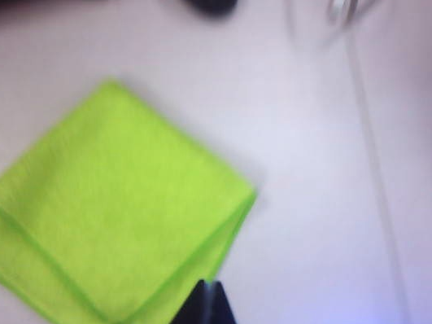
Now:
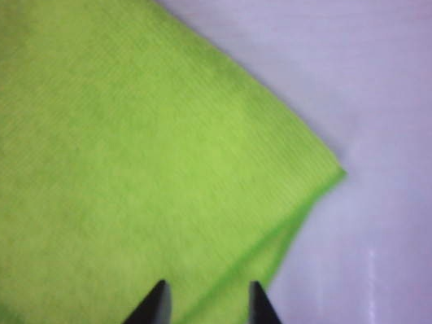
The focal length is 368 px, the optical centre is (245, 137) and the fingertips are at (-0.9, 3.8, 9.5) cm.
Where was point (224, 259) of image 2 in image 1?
[193, 242]
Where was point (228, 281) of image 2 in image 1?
[196, 259]
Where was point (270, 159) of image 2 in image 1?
[217, 187]
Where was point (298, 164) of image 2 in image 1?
[231, 189]
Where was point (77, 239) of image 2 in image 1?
[112, 233]
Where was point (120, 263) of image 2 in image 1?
[134, 247]
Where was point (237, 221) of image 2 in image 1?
[200, 222]
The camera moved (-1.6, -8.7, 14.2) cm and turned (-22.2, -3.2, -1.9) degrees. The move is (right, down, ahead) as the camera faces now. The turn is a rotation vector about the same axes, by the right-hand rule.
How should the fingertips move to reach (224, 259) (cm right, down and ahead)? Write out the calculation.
In image 1: (193, 242)
Lens distortion: small
Without the rotation = (193, 242) rotated by (22.2, 3.2, 1.9) degrees = (214, 95)
Parallax in y = 95 - 259 = -164 px
Pixels from centre = 95 - 137 = -42 px
Depth = (focal length * move down - pixels from centre * move ahead) / parallax = (368 * (-8.7) - (-42) * 14.2) / (-164) = (-3201.6 - (-596.4)) / (-164) = -2605.2 / (-164) = 15.9 cm
Right of the camera = (x - centre x) * depth / focal length = (224 - 245) * 15.9 / 368 = -0.9 cm
Down from the camera = (y - centre y) * depth / focal length = (259 - 137) * 15.9 / 368 = 5.3 cm
From the fingertips = (right, down, depth) - fingertips = (-0.9, 5.3, 15.9) - (-0.9, 3.8, 9.5) = (0.0, 1.5, 6.4) cm
Is that point where the fingertips would close? no
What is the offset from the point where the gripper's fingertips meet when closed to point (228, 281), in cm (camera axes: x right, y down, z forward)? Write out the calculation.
In image 1: (196, 259)
Lens distortion: small
Without the rotation = (196, 259) rotated by (22.2, 3.2, 1.9) degrees = (217, 111)
Parallax in y = 111 - 281 = -170 px
Pixels from centre = 111 - 137 = -26 px
Depth = (focal length * move down - pixels from centre * move ahead) / parallax = (368 * (-8.7) - (-26) * 14.2) / (-170) = (-3201.6 - (-369.2)) / (-170) = -2832.4 / (-170) = 16.7 cm
Right of the camera = (x - centre x) * depth / focal length = (228 - 245) * 16.7 / 368 = -0.8 cm
Down from the camera = (y - centre y) * depth / focal length = (281 - 137) * 16.7 / 368 = 6.5 cm
From the fingertips = (right, down, depth) - fingertips = (-0.8, 6.5, 16.7) - (-0.9, 3.8, 9.5) = (0.1, 2.7, 7.2) cm
Is that point where the fingertips would close? no
